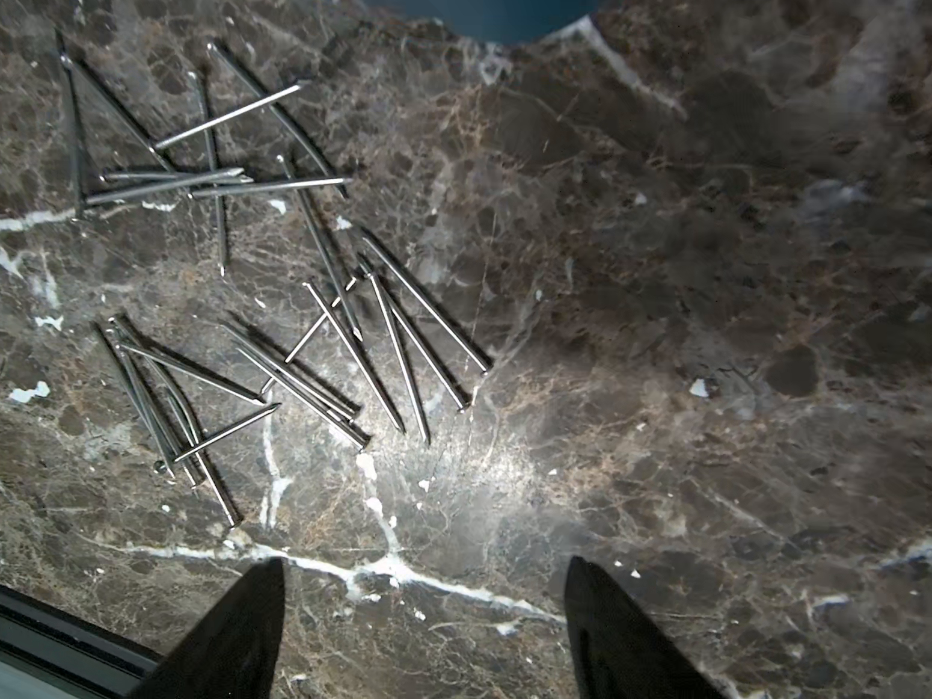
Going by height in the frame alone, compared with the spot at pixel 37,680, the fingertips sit higher.
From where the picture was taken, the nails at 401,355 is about 17.1 centimeters away.
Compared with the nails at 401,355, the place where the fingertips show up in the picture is lower.
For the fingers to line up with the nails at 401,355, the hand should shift 0.9 centimeters left.
